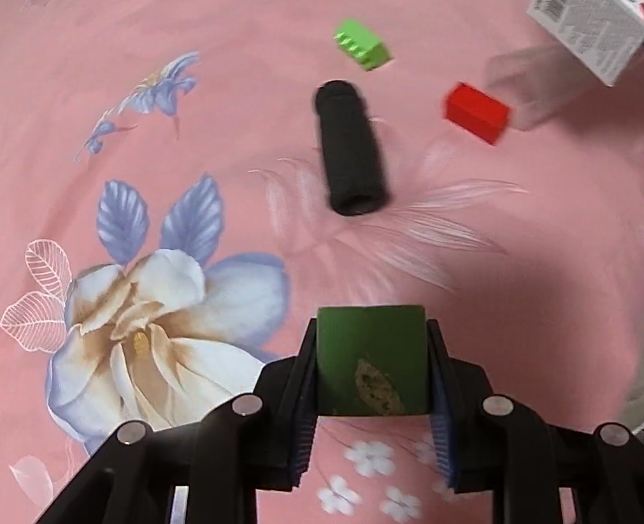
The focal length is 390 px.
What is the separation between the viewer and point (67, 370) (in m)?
0.242

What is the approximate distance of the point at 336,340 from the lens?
0.100 m

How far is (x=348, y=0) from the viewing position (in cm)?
28.0

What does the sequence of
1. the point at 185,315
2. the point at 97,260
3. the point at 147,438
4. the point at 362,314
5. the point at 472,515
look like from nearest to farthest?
the point at 147,438
the point at 362,314
the point at 472,515
the point at 185,315
the point at 97,260

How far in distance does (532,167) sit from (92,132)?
1.147ft

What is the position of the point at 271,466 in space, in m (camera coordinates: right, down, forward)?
(-0.011, 0.041, 0.070)

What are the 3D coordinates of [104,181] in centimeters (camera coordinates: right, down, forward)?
(-17.6, -6.0, 27.3)

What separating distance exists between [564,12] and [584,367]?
0.606 feet

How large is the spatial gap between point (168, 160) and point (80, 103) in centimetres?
16.4

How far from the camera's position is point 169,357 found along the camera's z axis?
0.226 m

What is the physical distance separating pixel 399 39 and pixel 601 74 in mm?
174

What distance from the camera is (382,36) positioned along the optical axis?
0.860ft

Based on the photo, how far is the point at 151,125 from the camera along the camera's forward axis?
0.912ft

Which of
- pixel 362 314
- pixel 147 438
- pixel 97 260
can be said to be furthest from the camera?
pixel 97 260

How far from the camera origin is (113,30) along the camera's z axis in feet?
1.148

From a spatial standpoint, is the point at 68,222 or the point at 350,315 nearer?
the point at 350,315

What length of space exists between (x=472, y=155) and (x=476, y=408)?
0.598 ft

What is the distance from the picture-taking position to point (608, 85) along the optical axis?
0.121m

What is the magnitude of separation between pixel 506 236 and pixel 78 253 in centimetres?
30.3

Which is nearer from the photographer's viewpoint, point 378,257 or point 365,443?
point 365,443

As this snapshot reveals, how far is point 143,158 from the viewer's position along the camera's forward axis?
10.71 inches

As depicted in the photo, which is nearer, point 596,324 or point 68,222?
point 596,324

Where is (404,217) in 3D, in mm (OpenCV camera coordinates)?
(47, -25, 218)
